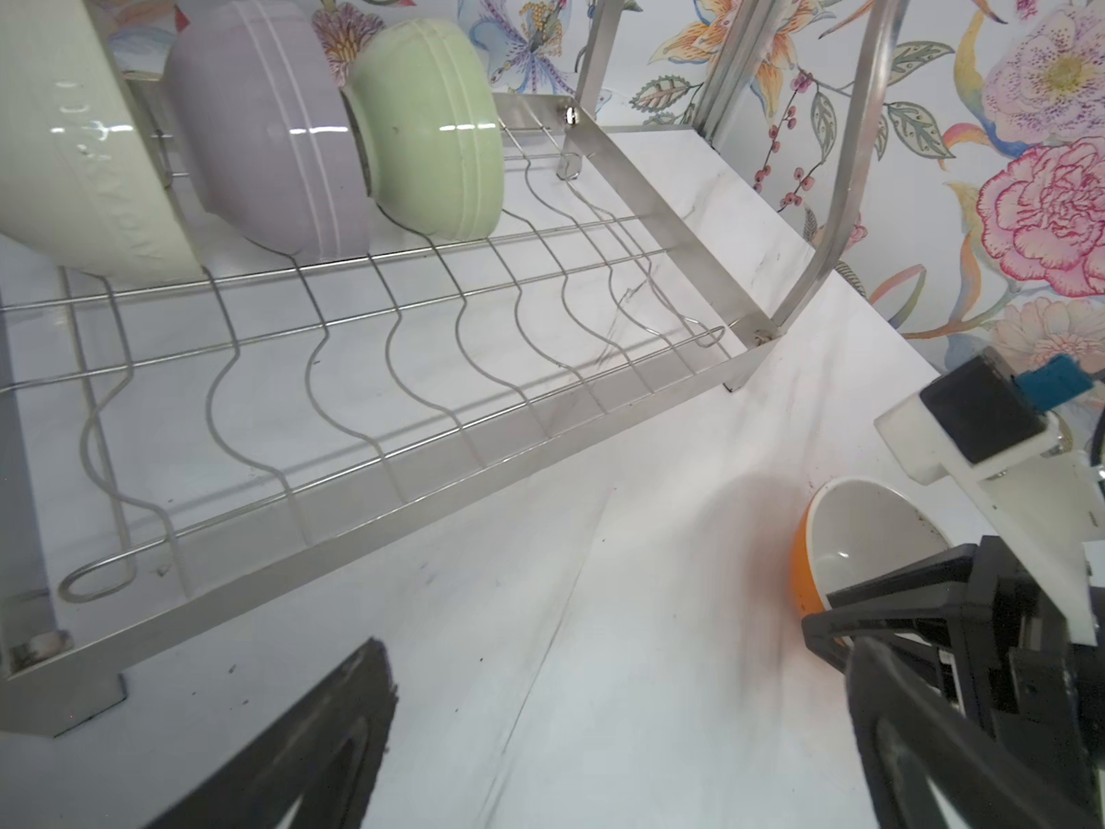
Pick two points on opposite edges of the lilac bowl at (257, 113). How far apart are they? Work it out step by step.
True span ≈ 7.6 cm
Edge pixels: (184, 165), (346, 112)
Span in the image = √((346 − 184)² + (165 − 112)²) = 170 px
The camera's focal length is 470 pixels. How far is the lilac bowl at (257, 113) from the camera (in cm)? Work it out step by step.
Distance from the camera = focal length × true span ÷ span in the image = 470 × 7.6 ÷ 170 = 21.0 cm
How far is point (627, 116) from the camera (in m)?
0.622
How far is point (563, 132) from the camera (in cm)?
42.7
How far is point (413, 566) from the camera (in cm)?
23.5
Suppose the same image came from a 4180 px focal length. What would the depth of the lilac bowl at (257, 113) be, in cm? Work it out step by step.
Distance from the camera = focal length × true span ÷ span in the image = 4180 × 7.6 ÷ 170 = 186.9 cm
